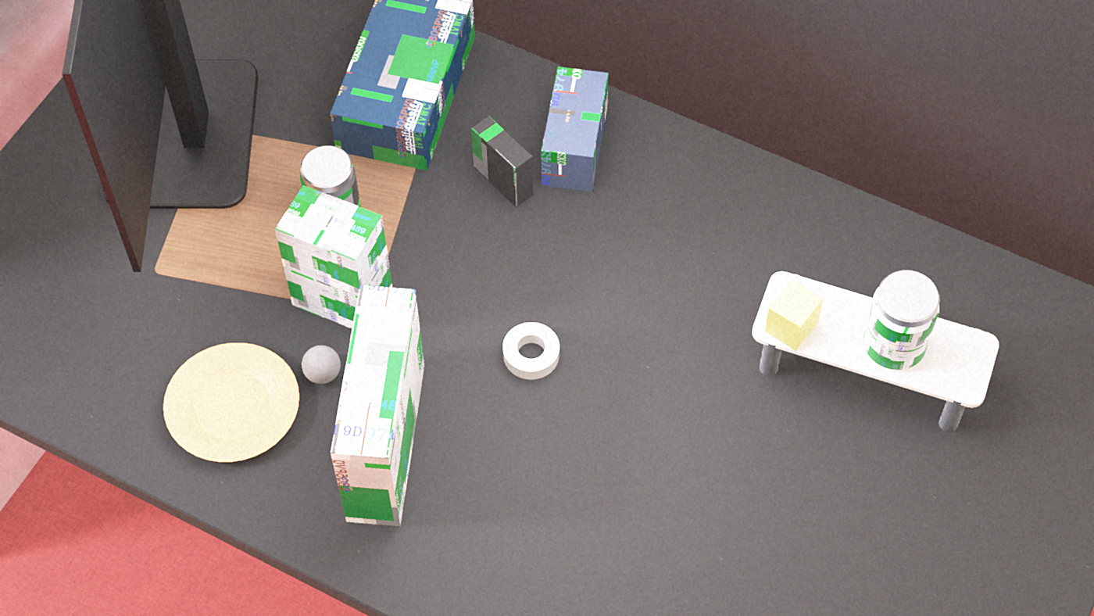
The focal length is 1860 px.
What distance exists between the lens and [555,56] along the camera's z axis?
8.559 feet

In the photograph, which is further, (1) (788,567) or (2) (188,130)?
(2) (188,130)

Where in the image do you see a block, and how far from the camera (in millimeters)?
[793,314], 1984 millimeters

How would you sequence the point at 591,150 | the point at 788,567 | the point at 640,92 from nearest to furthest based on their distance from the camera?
the point at 788,567 → the point at 591,150 → the point at 640,92

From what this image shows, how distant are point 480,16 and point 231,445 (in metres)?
0.850

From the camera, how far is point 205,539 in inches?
108.94

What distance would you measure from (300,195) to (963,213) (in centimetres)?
91.4

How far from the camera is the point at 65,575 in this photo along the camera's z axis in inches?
107.78

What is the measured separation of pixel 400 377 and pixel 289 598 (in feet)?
3.017

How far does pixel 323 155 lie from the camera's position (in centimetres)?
211.6

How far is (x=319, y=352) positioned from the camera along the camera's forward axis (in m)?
2.055

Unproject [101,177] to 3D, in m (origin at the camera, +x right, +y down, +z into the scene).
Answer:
(-0.446, -0.130, 1.861)

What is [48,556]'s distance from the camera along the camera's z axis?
2.754 m

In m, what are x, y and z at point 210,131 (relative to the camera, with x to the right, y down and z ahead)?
(-0.407, -0.213, 2.252)

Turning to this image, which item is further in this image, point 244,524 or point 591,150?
point 591,150

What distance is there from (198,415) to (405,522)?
267 millimetres

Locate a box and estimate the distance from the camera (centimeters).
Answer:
[403,80], 220.8 centimeters

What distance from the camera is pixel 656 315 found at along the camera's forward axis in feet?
6.979

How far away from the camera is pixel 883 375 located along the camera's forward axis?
2005mm
